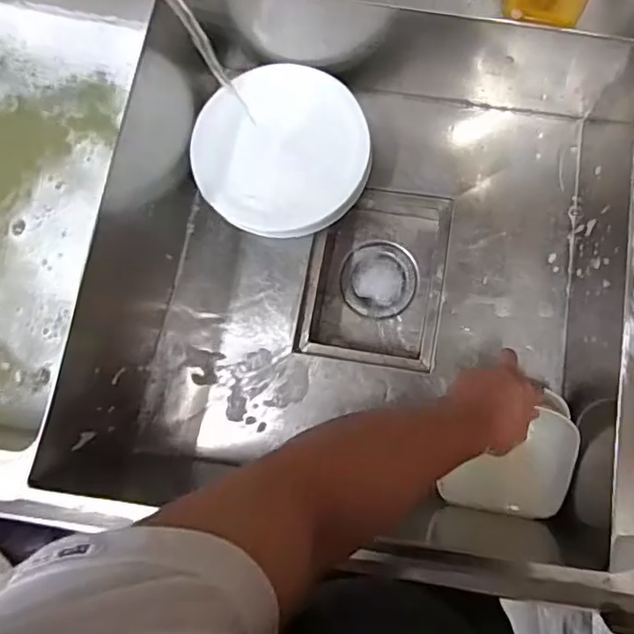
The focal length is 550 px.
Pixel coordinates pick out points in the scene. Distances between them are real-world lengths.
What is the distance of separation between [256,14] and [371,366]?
1.699 ft

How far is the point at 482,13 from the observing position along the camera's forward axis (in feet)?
1.87

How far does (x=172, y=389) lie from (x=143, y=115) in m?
0.35

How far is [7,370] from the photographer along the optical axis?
714 mm

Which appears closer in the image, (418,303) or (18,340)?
(18,340)

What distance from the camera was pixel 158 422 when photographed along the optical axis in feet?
2.57

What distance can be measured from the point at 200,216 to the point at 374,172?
0.25m

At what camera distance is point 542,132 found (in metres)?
0.72

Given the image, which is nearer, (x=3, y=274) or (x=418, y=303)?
(x=3, y=274)

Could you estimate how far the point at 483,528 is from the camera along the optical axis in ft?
2.12

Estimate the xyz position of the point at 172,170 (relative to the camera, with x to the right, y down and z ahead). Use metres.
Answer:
(-0.175, -0.192, 0.720)

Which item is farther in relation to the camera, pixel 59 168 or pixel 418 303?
pixel 418 303

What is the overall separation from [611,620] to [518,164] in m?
0.55

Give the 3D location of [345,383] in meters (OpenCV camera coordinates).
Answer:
(0.045, 0.080, 0.732)

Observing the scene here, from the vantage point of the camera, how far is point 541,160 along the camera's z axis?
2.362 feet

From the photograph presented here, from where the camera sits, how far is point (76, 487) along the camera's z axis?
0.66 metres

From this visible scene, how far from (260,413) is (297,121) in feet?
1.28

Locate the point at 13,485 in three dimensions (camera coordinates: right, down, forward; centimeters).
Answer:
(-26.9, 14.7, 59.5)

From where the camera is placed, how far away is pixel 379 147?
760mm

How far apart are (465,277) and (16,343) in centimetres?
54.6

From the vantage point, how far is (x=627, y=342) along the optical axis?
1.641 ft
